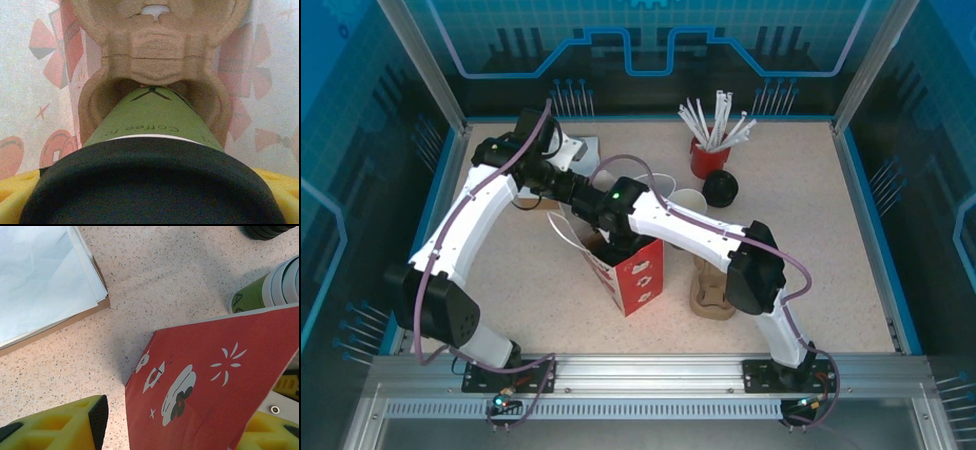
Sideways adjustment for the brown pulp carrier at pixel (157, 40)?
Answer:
The left/right gap between the gripper fingers and the brown pulp carrier at pixel (157, 40) measures 0.3 in right.
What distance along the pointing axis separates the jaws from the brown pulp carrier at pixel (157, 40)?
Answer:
Counting only the direction the gripper points, the brown pulp carrier at pixel (157, 40) is ahead of the jaw tips by 3.0 in.
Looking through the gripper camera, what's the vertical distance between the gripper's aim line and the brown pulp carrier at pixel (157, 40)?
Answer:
In end-effector coordinates, the vertical delta from the gripper's pointing axis to the brown pulp carrier at pixel (157, 40) is 1.9 in up.
